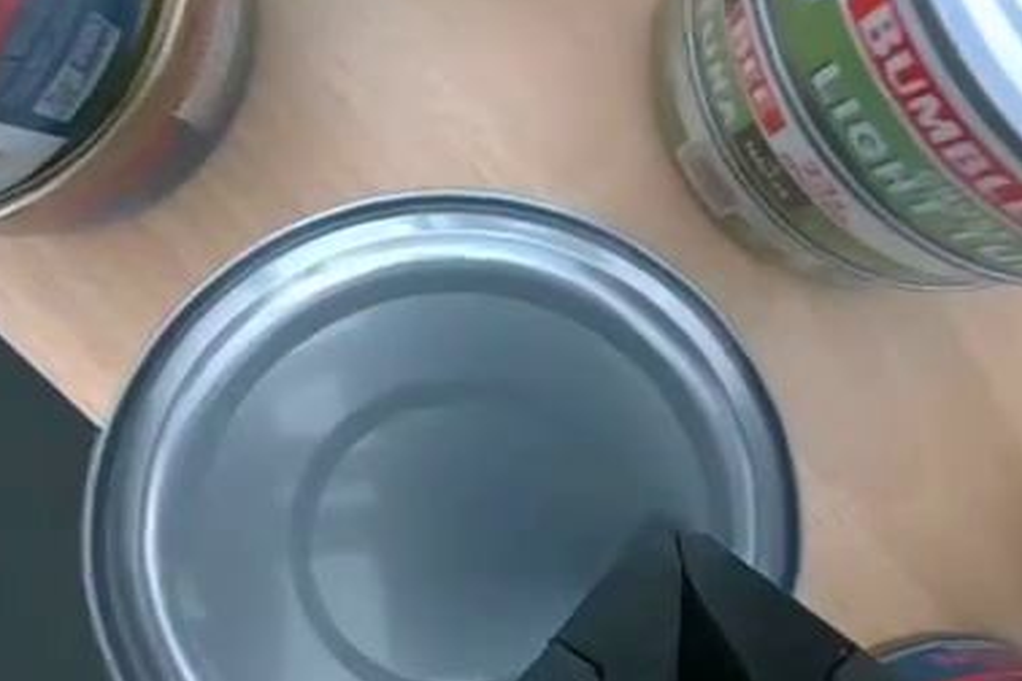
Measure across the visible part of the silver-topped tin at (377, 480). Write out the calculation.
True size: about 8.6 cm
Edge pixels: (92, 607), (727, 325)
Size in pixels = sqrt((727 - 92)^2 + (607 - 325)^2) = 695 px
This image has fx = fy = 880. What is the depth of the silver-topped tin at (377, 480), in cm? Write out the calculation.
Distance = focal length * true size / size in pixels = 880 * 8.6 / 695 = 10.9 cm
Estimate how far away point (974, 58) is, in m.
0.07
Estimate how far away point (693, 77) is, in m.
0.13
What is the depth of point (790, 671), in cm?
6.9
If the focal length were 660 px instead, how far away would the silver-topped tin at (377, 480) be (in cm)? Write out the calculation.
Distance = focal length * true size / size in pixels = 660 * 8.6 / 695 = 8.2 cm
